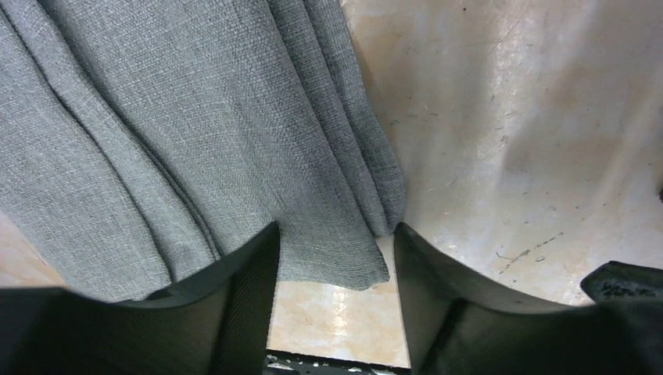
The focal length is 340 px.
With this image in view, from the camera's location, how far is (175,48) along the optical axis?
0.12 metres

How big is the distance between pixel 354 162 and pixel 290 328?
0.12 meters

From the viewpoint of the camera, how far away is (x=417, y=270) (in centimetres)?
10.4

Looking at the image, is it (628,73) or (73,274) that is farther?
(73,274)

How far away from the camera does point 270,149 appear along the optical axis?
0.403 ft

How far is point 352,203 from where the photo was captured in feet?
0.42

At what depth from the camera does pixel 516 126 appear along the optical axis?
12.2cm

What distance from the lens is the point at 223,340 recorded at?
0.07 metres

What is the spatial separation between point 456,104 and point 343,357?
16.2 cm

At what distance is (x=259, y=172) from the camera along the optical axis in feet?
0.43

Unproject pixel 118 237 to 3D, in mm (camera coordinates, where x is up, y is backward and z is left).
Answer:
(-23, -158, 103)

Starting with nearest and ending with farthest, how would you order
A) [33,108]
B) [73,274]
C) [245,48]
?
[245,48], [33,108], [73,274]

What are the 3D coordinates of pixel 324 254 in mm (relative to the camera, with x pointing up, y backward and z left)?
(-28, -141, 5)

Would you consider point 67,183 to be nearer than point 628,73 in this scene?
No

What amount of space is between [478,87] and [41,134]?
0.17m

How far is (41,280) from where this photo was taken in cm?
20.3

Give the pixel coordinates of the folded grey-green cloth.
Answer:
[195,117]
